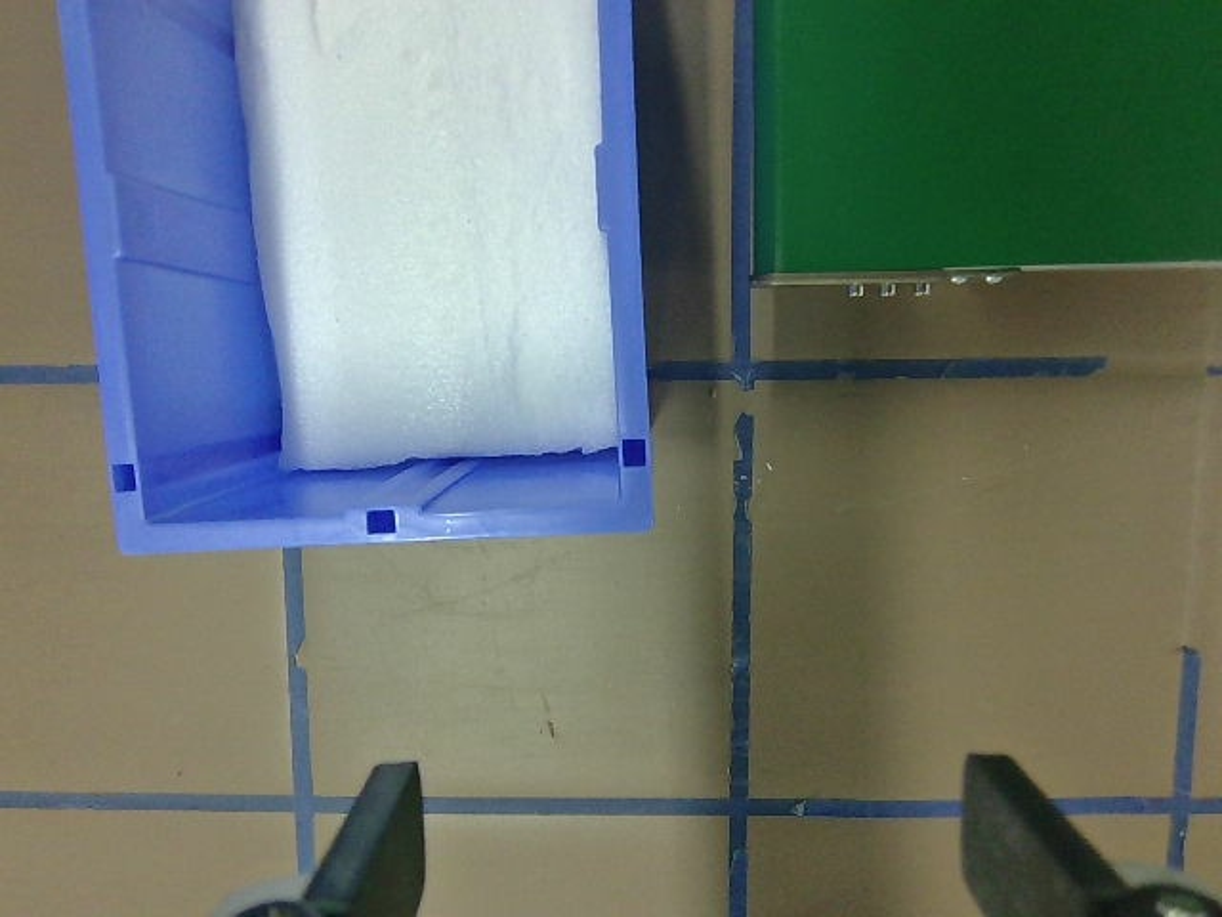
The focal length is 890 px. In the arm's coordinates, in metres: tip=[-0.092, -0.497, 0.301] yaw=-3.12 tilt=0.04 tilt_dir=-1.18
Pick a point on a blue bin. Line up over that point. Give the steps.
Blue bin: pixel (180, 323)
Going straight down, the gripper lands at: (652, 526)
Offset right in the picture ≈ -0.191 m
Offset up in the picture ≈ 0.100 m
Picture right, in the arm's axes = (cos(yaw), sin(yaw)) = (cos(-3.12), sin(-3.12)) = (-1.000, -0.022)
Picture up, in the arm's axes = (-sin(yaw), cos(yaw)) = (0.022, -1.000)
Move = offset right * picture right + offset up * picture up = -0.191 * (-1.000, -0.022) + 0.100 * (0.022, -1.000) = (0.193, -0.096) m
Goal = tip + move = (-0.092, -0.497) + (0.193, -0.096) = (0.101, -0.593) m
Distance to move = sqrt(0.193^2 + (-0.096)^2) = 0.216 m
Lined up already (within 0.02 m)? 0.216 >= 0.02, so no
